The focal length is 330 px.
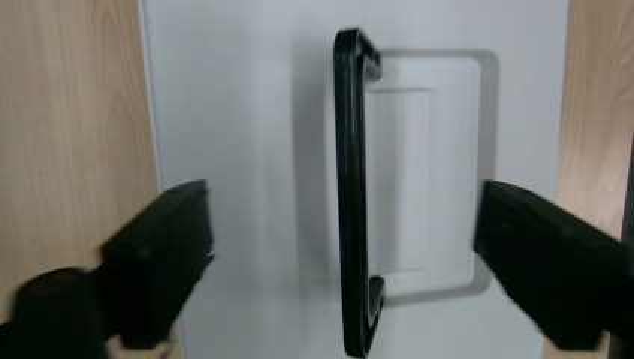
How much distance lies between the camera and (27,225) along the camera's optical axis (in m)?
0.25

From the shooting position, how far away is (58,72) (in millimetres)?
241

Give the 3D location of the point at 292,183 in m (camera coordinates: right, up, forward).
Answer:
(-0.010, -0.002, 0.131)

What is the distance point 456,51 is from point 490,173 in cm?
5.6

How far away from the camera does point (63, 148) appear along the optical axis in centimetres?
24.9

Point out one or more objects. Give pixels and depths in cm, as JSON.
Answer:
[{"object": "smooth matte white lid", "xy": [247, 150], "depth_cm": 12.6}]

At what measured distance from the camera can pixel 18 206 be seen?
251 millimetres

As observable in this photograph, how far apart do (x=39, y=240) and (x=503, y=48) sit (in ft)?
1.10

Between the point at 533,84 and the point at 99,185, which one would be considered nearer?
the point at 533,84

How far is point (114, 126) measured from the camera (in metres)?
0.25

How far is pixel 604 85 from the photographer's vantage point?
1.013 feet

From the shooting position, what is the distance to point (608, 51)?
30.4 centimetres

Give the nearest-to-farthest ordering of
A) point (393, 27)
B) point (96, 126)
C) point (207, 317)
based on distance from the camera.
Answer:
point (393, 27) < point (207, 317) < point (96, 126)

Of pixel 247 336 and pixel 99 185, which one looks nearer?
pixel 247 336

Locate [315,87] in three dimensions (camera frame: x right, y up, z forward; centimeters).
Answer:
(0.0, 3.6, 12.6)

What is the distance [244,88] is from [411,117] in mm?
69

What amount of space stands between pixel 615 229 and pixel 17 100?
548 millimetres

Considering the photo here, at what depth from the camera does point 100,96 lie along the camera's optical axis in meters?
0.25
